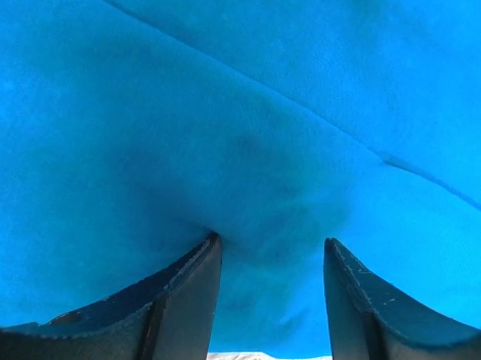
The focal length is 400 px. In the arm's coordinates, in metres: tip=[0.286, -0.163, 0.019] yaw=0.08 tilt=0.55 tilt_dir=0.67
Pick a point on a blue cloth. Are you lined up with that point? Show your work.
Blue cloth: pixel (408, 105)
Spot straight below the gripper: (259, 229)
Gap right in the image ~ 0.064 m
Gap up in the image ~ 0.042 m
Image right, in the arm's axes = (cos(yaw), sin(yaw)) = (cos(0.08), sin(0.08)) = (0.997, 0.080)
Image up, in the arm's axes = (-sin(yaw), cos(yaw)) = (-0.080, 0.997)
Move = gap right * image right + gap up * image up = 0.064 * (0.997, 0.080) + 0.042 * (-0.080, 0.997) = (0.060, 0.047) m
New position = tip + move = (0.286, -0.163) + (0.060, 0.047) = (0.346, -0.116) m
Length of the move = sqrt(0.060**2 + 0.047**2) = 0.076 m
Lined up (within 0.02 m)? 0.076 >= 0.02, so no
